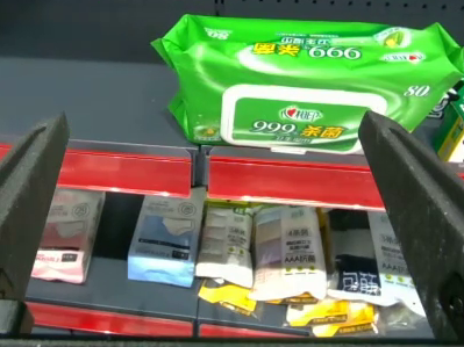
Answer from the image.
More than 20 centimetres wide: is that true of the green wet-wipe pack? No.
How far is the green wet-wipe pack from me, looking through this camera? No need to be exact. The camera is 26 centimetres from the green wet-wipe pack.
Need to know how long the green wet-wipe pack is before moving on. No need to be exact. Somewhere around 18 centimetres.
